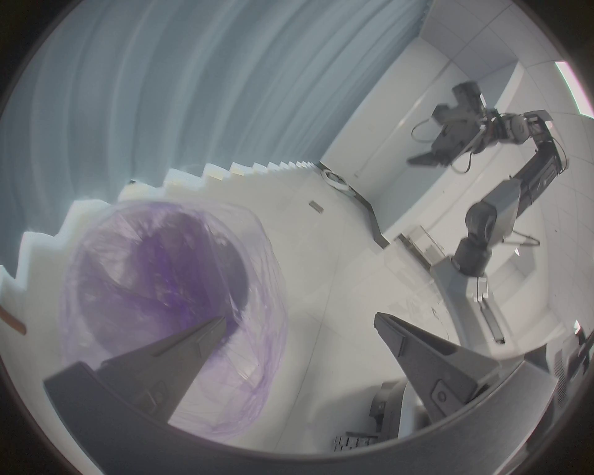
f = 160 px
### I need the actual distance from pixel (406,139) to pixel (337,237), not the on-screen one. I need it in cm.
Approx. 196.4 cm

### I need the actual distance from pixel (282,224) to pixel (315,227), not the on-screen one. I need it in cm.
Approx. 24.2 cm

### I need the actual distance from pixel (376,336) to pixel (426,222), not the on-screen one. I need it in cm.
Approx. 208.6 cm

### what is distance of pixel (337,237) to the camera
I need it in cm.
Approx. 101.6 cm

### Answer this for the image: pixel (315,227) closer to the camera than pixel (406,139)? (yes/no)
Yes

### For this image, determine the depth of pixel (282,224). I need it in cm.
Approx. 77.7 cm

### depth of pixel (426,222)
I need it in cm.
Approx. 190.5 cm

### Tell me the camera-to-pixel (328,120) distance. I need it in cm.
Approx. 132.5 cm

